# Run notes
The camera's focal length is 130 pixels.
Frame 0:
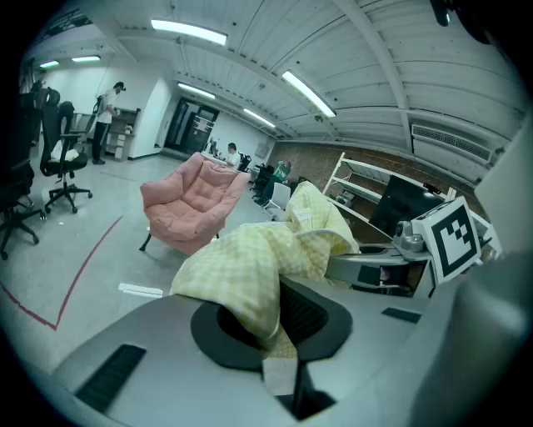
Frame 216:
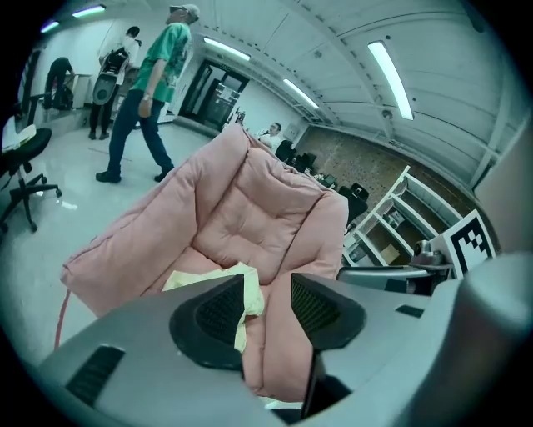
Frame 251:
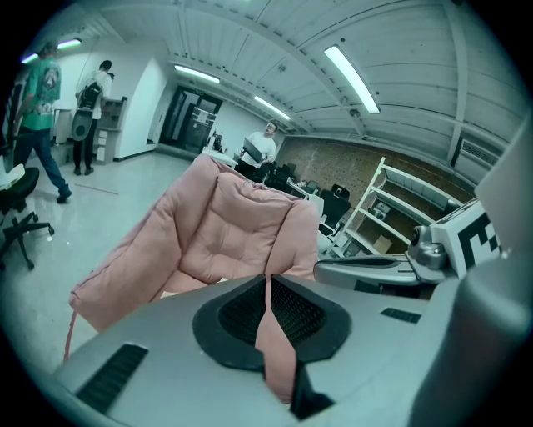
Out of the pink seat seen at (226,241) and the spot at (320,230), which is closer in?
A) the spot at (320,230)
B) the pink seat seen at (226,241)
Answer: B) the pink seat seen at (226,241)
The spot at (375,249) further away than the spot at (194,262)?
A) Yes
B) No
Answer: A) Yes
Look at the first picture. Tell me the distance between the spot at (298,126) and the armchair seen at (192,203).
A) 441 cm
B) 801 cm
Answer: A) 441 cm
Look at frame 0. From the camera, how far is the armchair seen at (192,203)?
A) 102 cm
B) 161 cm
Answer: A) 102 cm
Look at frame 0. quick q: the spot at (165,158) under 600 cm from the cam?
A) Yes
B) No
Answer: A) Yes
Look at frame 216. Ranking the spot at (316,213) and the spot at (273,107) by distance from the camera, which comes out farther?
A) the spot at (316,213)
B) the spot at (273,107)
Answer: B) the spot at (273,107)
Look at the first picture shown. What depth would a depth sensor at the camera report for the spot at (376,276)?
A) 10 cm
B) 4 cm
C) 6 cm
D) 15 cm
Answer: A) 10 cm
